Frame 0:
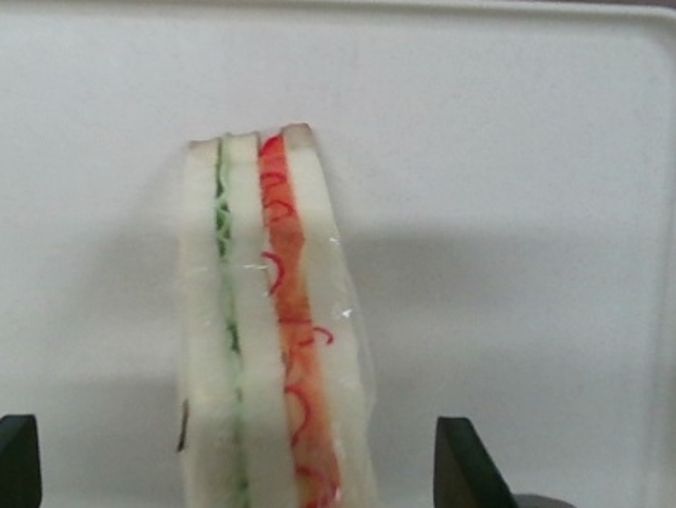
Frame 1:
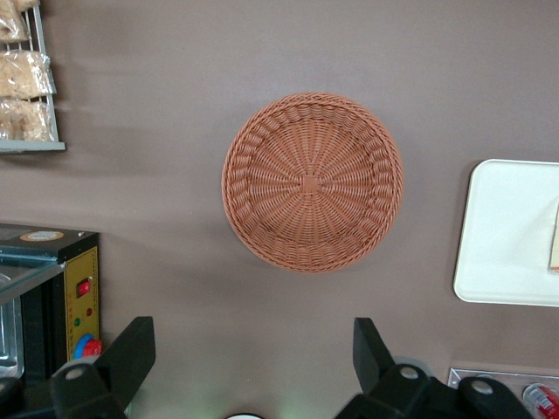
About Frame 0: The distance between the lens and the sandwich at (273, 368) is 0.18 m.
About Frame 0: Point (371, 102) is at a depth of 0.25 m.
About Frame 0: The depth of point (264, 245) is 0.21 m.
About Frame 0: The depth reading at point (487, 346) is 0.28 m.
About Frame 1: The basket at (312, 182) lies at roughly 0.59 m from the camera.
